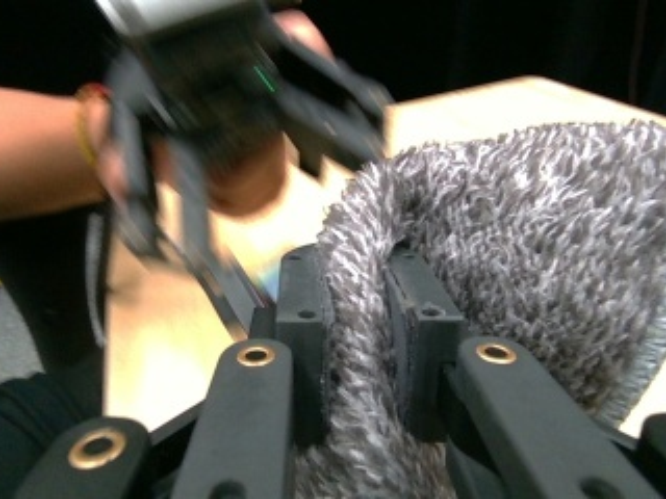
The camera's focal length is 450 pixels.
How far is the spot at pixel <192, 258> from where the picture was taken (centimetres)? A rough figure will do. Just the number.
16
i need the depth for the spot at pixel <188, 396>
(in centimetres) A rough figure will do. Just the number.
25
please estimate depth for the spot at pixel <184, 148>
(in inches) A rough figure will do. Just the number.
7
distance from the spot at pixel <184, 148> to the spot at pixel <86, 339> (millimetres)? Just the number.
393
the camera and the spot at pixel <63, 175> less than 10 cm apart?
Nope.
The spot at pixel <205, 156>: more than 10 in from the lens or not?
Nope.
